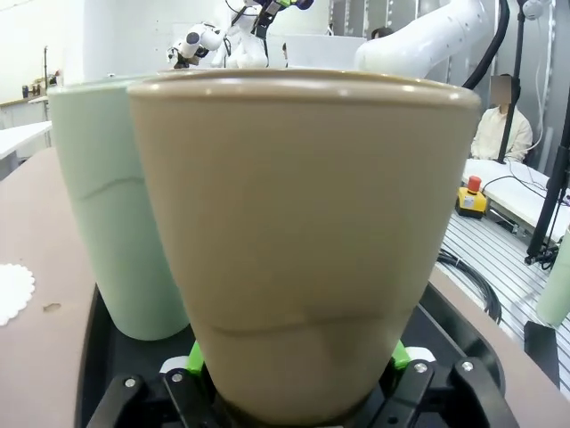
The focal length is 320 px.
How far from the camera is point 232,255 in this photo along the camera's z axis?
2.41 inches

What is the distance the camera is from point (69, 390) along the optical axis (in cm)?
14.8

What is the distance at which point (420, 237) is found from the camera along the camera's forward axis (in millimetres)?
65

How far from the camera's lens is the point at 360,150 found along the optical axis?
2.02 inches

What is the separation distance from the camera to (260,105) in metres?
0.05

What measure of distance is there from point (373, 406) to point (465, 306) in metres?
0.14

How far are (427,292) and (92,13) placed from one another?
4.16 m

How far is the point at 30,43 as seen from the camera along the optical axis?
295.1 cm

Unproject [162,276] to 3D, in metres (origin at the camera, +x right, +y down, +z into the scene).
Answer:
(-0.069, 0.035, 0.175)

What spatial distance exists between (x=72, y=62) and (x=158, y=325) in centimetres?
379.2

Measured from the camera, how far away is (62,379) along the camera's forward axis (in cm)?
15.3

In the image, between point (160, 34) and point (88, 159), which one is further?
point (160, 34)

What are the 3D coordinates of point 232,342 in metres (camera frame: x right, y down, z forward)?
(-0.013, 0.032, 0.077)

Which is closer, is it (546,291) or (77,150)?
(77,150)

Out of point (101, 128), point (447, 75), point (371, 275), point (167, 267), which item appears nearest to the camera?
point (371, 275)

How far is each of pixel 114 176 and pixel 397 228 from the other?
0.12 metres

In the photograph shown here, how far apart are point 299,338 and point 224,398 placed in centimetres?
4.8

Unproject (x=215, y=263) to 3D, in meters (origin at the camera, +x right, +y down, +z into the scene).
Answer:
(-0.013, 0.009, 0.063)

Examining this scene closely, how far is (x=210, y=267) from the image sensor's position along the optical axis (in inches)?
2.53

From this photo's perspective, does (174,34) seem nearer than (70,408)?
No

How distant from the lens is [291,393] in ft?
0.28

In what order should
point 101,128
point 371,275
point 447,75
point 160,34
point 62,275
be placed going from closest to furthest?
1. point 371,275
2. point 101,128
3. point 62,275
4. point 447,75
5. point 160,34

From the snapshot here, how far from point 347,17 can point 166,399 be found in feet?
17.90
